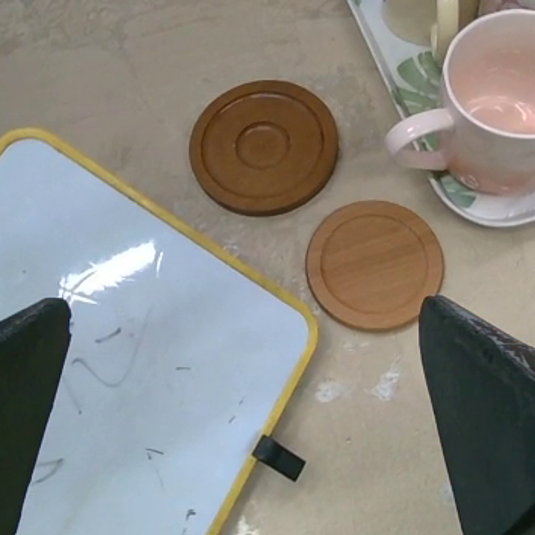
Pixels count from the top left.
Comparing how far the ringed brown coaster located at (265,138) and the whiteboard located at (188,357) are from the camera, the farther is the ringed brown coaster.
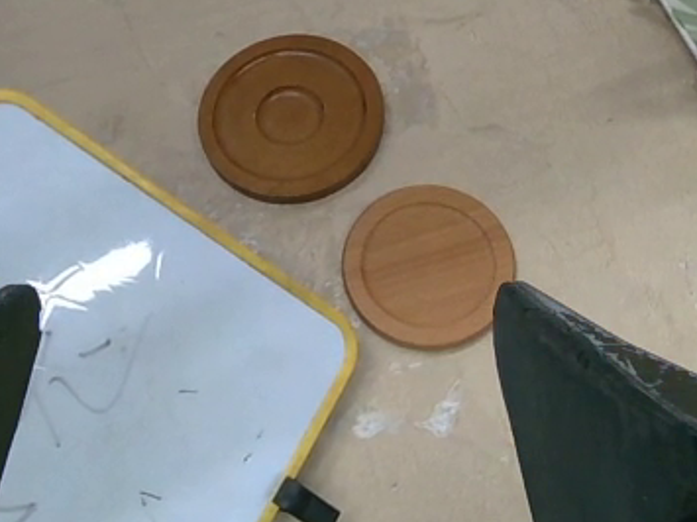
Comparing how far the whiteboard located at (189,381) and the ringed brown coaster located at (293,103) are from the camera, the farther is the ringed brown coaster.
